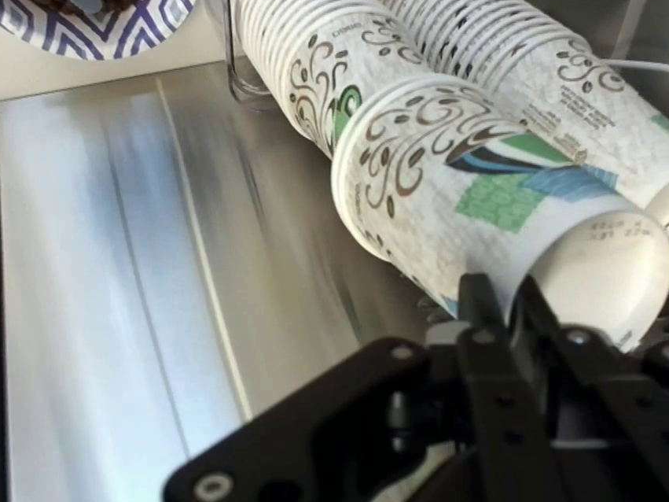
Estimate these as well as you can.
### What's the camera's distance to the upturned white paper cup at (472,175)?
7.1 inches.

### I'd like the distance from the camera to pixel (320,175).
15.9 inches.

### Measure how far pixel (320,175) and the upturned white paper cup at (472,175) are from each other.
9.1 inches.

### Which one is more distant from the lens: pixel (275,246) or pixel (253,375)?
Pixel (275,246).

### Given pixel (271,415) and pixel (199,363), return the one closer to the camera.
Pixel (271,415).

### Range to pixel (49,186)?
15.6 inches.

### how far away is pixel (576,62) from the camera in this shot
12.2 inches.

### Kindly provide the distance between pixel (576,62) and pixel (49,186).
13.3 inches.

